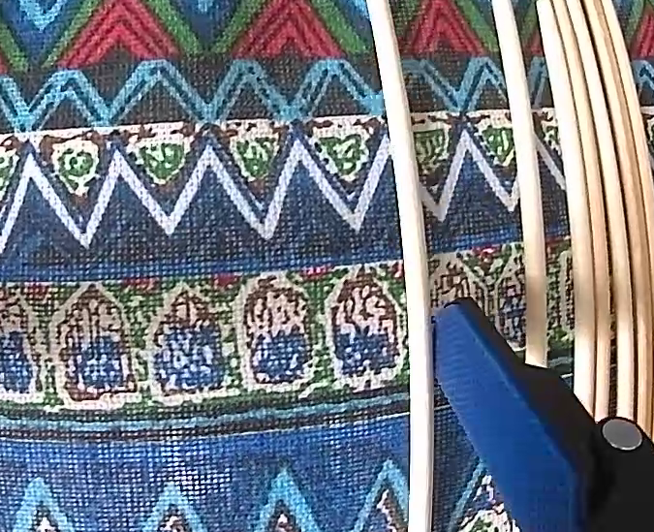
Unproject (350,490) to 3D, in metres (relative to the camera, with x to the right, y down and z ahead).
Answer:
(0.010, 0.071, 0.179)

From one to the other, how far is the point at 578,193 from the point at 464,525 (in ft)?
0.379

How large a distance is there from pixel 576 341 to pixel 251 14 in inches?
6.01

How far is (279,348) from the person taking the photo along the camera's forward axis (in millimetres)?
173

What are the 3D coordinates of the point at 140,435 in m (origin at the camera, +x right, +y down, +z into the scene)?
(-0.051, 0.051, 0.164)

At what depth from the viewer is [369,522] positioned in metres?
0.181

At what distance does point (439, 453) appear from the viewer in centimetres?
18.6

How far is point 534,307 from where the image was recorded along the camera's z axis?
18.9cm

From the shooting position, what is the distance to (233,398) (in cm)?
17.1

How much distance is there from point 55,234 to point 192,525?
9.8cm

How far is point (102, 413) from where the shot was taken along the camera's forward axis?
162 mm

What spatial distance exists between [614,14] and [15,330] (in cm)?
23.4

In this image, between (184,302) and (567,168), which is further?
(567,168)

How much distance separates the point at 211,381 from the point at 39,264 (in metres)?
0.060

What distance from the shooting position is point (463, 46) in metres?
0.187

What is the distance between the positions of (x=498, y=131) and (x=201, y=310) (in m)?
0.110

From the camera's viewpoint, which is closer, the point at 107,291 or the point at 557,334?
the point at 107,291

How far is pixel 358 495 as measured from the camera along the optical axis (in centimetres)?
18.0

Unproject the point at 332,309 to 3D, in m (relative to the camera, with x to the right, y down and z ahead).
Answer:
(0.002, 0.013, 0.176)

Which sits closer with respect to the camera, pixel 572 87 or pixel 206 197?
pixel 206 197

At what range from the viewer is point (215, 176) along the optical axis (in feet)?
0.553
